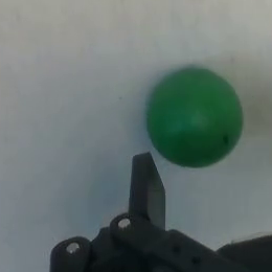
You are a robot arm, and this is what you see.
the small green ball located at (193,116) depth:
0.26 m
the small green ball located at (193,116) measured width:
0.04 m
